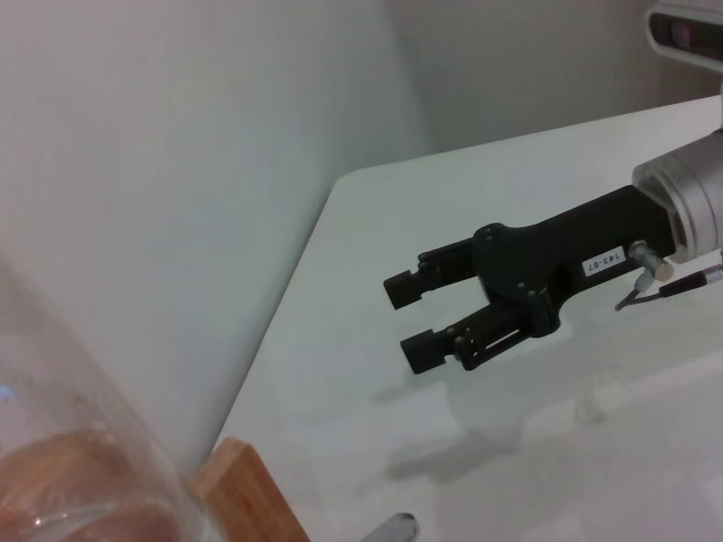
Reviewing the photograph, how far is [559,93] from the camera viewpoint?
1.05 m

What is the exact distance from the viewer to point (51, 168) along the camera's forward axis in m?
0.39

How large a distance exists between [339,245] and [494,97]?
56.4cm

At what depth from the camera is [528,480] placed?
352 millimetres

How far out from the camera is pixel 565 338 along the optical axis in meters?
0.42

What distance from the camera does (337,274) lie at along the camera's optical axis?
0.56m

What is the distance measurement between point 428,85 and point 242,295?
0.62 metres

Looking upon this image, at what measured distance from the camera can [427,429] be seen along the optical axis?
0.40 meters

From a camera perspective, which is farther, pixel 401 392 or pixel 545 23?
pixel 545 23

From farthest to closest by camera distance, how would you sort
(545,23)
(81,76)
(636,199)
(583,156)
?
(545,23) → (583,156) → (81,76) → (636,199)

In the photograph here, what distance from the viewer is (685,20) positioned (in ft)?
0.91

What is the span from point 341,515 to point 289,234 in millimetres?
310

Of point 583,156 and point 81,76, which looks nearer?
point 81,76

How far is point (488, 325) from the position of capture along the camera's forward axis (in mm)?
303

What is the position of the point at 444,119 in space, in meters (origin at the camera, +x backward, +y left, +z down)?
(-1.083, -0.143, -0.245)

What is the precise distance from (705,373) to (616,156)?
239 mm

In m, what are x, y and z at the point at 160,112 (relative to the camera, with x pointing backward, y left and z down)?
(-0.484, 0.135, -0.114)

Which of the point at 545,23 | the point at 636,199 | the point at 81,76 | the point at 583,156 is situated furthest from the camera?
the point at 545,23

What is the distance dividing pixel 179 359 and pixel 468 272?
216 mm

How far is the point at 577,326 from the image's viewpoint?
423 millimetres

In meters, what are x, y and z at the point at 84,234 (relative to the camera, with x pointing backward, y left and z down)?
(-0.404, 0.157, -0.024)

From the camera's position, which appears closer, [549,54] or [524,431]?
[524,431]

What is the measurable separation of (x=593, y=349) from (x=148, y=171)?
1.001 ft
